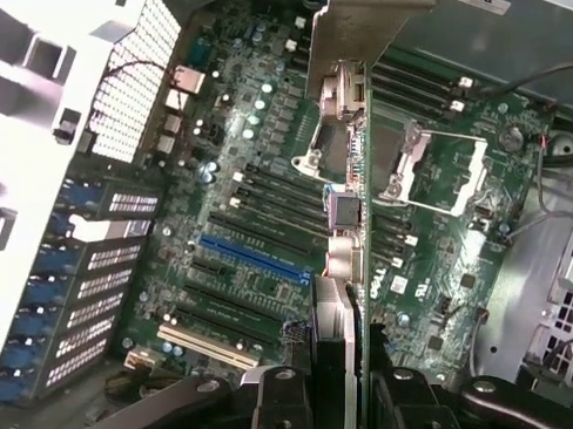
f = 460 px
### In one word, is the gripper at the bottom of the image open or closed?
Closed

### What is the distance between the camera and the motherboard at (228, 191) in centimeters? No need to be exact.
39 centimeters

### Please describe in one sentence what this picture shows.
A black gripper holds a circuit card with a metal bracket, seen edge-on, above a green motherboard inside an open computer chassis.

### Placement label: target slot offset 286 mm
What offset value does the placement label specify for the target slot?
286 mm

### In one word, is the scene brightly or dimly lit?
Brightly

